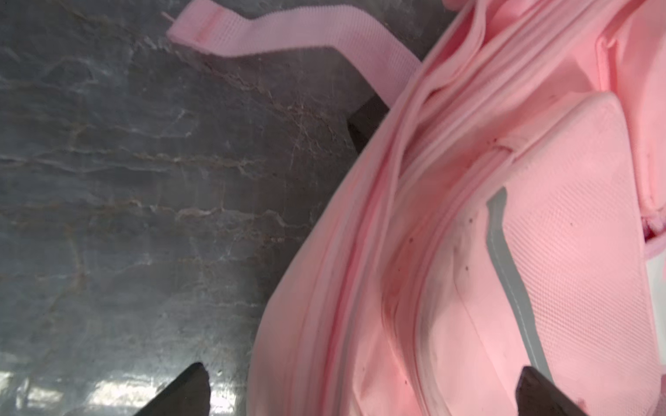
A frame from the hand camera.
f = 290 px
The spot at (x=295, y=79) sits 14.9 cm from the camera.
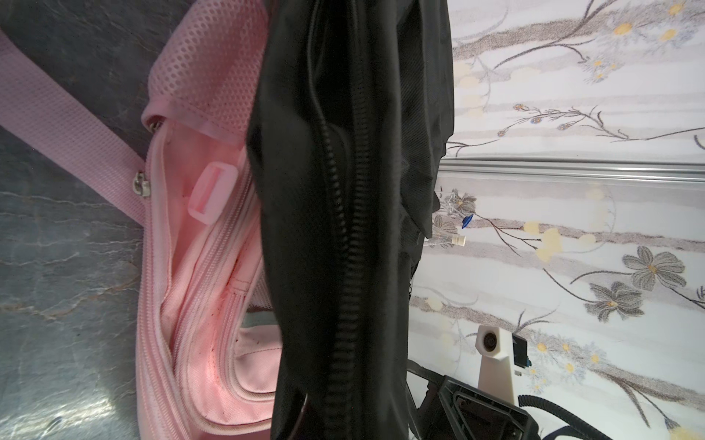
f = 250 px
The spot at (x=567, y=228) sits 64.3 cm from the camera.
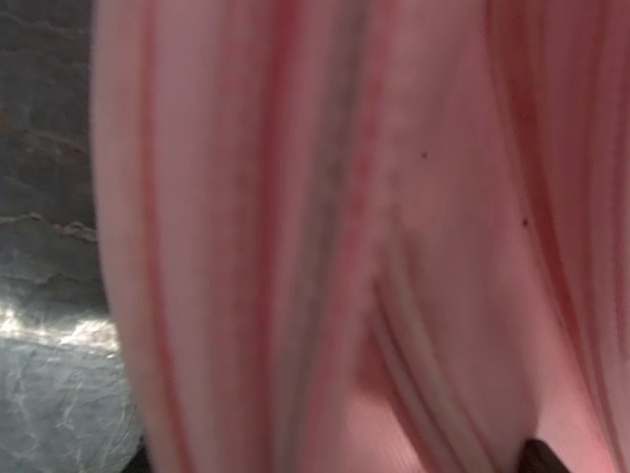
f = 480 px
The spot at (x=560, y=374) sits 8.9 cm from the camera.
